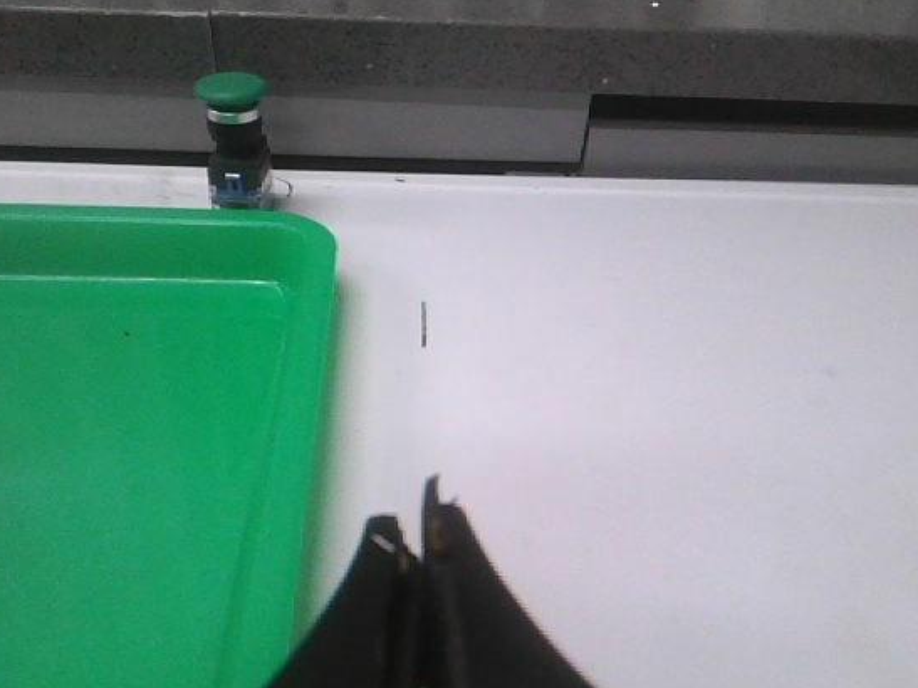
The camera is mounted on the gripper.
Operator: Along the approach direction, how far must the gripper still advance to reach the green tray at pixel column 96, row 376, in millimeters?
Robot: 228 millimeters
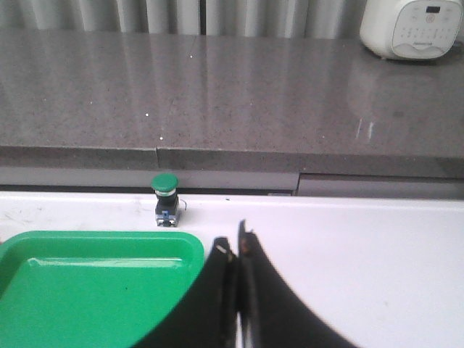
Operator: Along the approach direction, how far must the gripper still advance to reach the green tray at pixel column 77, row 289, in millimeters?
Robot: 263 millimeters
